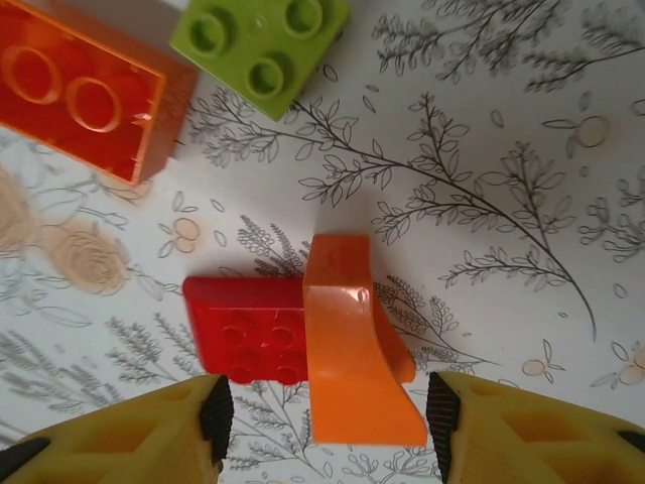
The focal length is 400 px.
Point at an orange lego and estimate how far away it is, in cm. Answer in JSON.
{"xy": [359, 362], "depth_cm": 11.5}
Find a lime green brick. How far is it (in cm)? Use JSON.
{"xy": [260, 45], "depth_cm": 9.2}
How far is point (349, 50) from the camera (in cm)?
10.9
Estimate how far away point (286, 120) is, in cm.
11.8
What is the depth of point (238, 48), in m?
0.09
